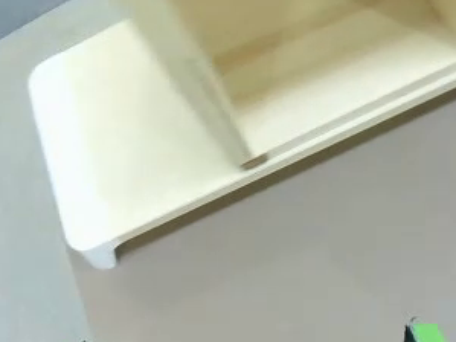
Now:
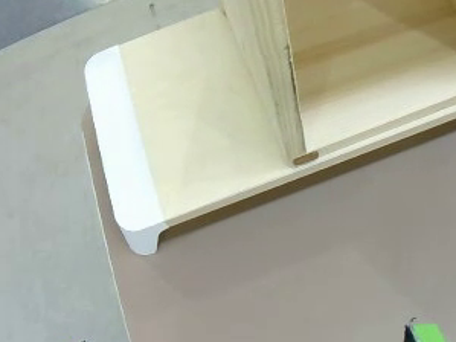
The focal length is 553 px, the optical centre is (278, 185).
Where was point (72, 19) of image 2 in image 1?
[54, 9]
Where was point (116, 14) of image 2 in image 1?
[95, 2]
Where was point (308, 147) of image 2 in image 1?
[254, 151]
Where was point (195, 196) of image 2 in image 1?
[143, 209]
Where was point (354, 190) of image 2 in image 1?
[314, 187]
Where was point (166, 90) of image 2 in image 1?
[111, 97]
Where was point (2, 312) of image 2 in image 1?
[8, 311]
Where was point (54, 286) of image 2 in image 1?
[57, 281]
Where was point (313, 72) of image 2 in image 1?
[257, 66]
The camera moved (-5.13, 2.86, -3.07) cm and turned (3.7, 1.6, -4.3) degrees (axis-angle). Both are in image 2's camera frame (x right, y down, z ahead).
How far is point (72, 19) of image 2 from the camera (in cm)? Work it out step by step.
In image 1: (54, 9)
Lens distortion: too large to triangulate
Estimated depth ≈ 168.7 cm
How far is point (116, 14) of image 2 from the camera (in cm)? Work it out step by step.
In image 1: (95, 2)
Lens distortion: too large to triangulate
Estimated depth ≈ 167.1 cm
